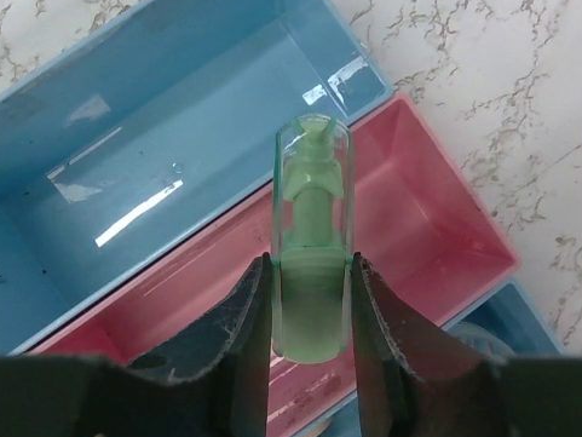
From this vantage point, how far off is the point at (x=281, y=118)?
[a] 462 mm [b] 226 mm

b

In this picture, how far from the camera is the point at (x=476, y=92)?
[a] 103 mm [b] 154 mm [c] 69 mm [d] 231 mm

d

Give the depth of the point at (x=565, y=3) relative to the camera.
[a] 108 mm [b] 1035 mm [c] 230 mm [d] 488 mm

c

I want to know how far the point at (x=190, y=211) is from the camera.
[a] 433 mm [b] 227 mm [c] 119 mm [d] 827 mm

b

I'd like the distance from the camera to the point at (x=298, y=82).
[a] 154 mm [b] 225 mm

b

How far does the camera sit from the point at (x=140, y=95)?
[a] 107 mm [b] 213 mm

b

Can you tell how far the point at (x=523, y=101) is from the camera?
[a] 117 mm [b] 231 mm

b

